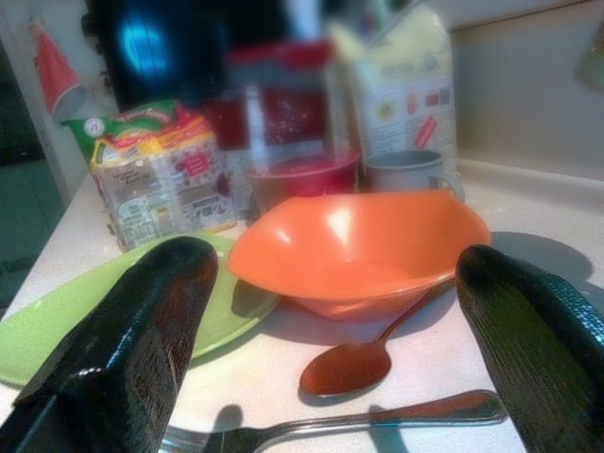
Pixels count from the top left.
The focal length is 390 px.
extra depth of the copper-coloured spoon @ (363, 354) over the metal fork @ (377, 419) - 4cm.
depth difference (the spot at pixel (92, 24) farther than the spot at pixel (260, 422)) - 33cm.
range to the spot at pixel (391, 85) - 43cm.
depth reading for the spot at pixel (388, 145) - 44cm.
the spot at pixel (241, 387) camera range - 23cm.
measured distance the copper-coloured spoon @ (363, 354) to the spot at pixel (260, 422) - 7cm.
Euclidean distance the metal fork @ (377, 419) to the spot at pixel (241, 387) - 8cm.
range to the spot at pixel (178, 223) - 46cm.
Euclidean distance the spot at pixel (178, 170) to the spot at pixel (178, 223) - 6cm.
